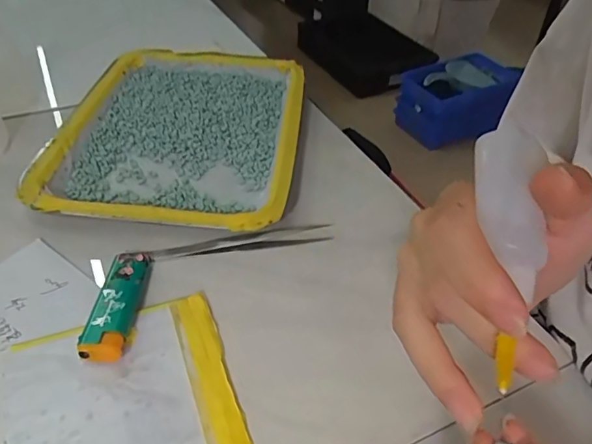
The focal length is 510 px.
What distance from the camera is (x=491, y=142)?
0.642 ft

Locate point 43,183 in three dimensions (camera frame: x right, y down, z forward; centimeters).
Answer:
(-18.0, -2.7, 36.5)

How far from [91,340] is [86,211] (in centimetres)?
10.2

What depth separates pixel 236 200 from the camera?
1.249ft

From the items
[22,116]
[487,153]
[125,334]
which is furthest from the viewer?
[22,116]

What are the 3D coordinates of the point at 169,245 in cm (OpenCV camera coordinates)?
(-8.5, 1.6, 34.6)

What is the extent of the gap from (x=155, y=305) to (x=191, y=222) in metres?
0.06

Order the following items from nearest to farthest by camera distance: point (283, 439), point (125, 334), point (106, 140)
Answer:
point (283, 439) < point (125, 334) < point (106, 140)

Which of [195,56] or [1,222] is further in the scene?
[195,56]

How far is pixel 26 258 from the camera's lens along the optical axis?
330mm

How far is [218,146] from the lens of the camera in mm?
433

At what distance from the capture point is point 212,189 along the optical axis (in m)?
0.39

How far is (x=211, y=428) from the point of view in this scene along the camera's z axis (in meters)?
0.25

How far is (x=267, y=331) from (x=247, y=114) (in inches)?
9.31

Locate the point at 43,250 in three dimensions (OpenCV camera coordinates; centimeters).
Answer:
(-16.5, 1.9, 33.6)

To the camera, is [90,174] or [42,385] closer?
[42,385]

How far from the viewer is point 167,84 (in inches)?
19.73

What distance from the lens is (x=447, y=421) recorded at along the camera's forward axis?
256mm

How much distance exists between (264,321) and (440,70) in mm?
2034

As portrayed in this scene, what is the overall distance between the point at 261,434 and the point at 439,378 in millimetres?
106

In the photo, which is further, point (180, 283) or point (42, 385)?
point (180, 283)

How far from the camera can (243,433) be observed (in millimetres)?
248

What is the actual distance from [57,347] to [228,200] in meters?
0.15
